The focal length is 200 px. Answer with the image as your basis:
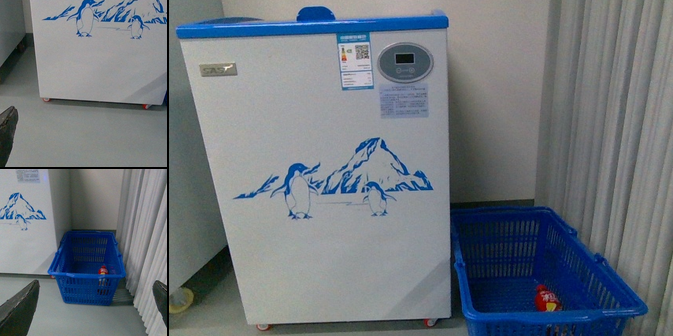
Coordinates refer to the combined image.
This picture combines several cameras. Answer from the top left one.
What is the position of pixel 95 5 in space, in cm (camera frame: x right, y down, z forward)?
(3.6, -24.1, 59.8)

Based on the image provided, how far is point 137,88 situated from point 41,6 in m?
0.457

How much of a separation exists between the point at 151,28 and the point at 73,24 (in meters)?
0.249

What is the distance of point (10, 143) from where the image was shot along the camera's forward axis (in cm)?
9.2

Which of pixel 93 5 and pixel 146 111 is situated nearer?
pixel 93 5

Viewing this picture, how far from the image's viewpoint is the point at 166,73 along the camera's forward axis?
0.733m

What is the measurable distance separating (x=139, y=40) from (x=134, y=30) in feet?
0.118

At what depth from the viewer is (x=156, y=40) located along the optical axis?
0.653 m

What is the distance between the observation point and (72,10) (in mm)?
612

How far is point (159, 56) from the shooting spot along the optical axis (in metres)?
0.690

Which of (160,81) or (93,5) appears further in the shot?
(160,81)

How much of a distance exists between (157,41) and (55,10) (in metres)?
0.348

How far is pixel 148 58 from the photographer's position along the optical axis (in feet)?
2.273

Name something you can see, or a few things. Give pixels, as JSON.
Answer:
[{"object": "fridge", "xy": [108, 65]}]

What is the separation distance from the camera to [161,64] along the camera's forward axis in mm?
709

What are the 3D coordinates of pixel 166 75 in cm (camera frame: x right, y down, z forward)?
(30.6, -2.9, 73.8)

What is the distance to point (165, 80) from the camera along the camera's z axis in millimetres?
750
